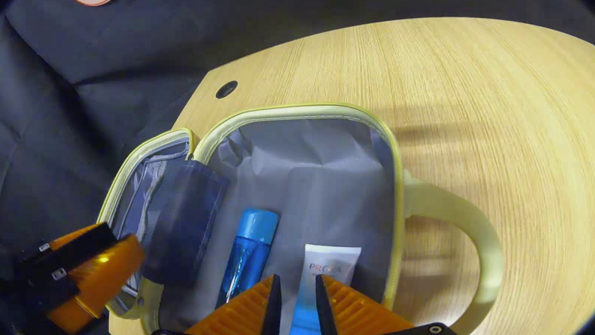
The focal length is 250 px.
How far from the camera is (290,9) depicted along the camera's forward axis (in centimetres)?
33.3

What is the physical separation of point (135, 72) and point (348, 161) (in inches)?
23.48

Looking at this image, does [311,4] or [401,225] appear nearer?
[401,225]

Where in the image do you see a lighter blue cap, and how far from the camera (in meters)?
[260, 224], 0.228 meters

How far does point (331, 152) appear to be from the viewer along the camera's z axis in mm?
240

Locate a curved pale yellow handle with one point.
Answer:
[460,219]

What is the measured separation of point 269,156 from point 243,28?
1.020ft

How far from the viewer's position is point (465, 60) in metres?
0.238

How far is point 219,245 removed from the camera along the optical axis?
0.825ft

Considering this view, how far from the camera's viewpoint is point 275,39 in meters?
0.411

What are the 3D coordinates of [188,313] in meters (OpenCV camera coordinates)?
(-0.126, 0.191, 0.207)

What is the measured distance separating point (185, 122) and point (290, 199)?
1.107ft

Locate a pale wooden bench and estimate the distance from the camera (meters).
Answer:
(482, 122), 0.195 meters

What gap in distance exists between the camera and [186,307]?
210 millimetres

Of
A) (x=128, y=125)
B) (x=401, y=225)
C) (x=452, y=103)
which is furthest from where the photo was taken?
(x=128, y=125)

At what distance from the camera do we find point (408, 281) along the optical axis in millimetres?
164

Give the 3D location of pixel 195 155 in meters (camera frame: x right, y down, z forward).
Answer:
(-0.122, -0.017, 0.267)

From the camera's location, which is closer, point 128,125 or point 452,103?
point 452,103

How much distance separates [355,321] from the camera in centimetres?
8.3

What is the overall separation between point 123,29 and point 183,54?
173mm
